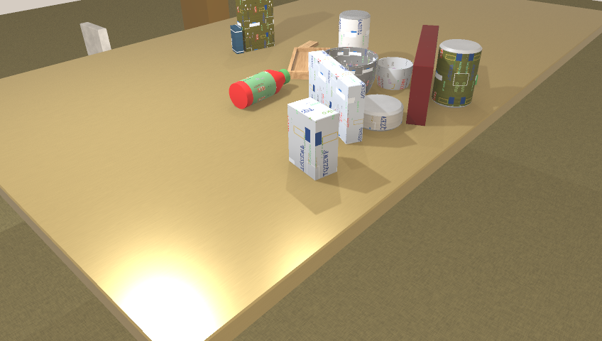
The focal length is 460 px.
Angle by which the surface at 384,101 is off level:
0°
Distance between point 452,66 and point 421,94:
10.0 centimetres
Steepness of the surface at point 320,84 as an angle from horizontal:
90°
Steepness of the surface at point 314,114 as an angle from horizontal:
0°
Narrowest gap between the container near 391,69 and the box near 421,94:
0.7 centimetres
